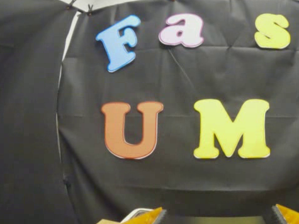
Along the camera's viewing axis, the surface at x=190, y=66 is 925 mm out.
From where the picture was taken, the surface at x=228, y=24 is about 907 mm away.
The segment joining the surface at x=222, y=203 and the surface at x=248, y=74 has a length of 662 mm.
The surface at x=122, y=79 lies at roughly 1031 mm from the camera.
The surface at x=248, y=74 has a depth from the camera of 828 mm.
